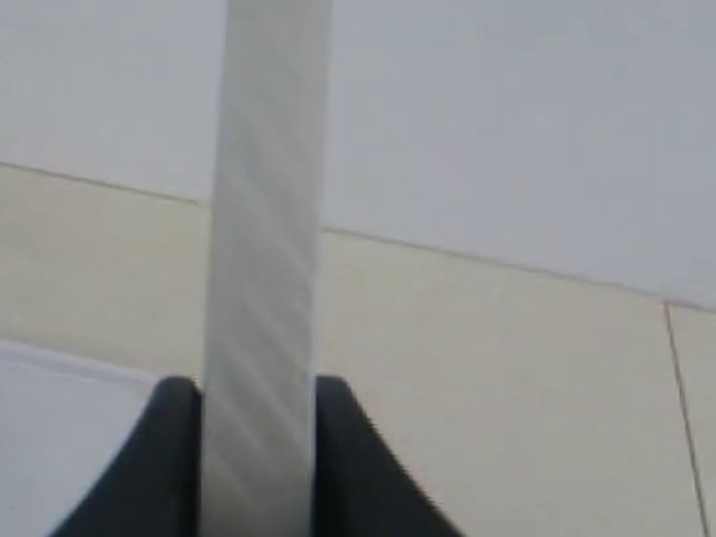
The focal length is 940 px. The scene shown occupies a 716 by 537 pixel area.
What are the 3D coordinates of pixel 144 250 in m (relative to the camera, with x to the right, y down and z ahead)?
(-0.156, -0.013, 0.683)

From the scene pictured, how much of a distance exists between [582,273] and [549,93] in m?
0.214

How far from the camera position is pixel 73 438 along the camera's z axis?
595 mm

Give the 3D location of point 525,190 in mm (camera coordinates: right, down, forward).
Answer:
(115, -55, 671)

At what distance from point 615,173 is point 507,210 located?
7.8cm

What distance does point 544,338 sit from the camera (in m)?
0.746

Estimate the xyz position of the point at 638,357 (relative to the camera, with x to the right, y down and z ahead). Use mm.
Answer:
(212, 67, 762)

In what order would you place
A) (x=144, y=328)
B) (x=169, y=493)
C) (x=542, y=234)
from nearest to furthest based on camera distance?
(x=169, y=493) → (x=144, y=328) → (x=542, y=234)

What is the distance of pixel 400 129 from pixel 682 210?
8.26 inches

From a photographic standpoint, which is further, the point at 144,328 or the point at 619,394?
the point at 619,394

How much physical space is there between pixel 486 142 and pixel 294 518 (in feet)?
1.798

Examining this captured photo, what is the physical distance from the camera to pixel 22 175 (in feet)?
2.246

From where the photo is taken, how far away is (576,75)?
1.869 ft

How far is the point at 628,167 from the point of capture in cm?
64.4

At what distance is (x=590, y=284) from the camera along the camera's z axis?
30.77 inches

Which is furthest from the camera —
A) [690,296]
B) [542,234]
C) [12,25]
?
[690,296]

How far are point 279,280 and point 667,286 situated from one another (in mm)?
714

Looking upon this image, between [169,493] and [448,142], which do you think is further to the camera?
[448,142]

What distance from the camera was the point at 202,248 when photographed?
2.292ft

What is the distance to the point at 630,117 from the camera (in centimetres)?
60.0

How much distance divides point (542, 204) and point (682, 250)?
0.118m

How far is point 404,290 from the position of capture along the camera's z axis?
73.2 centimetres

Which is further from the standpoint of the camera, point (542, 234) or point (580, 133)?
point (542, 234)
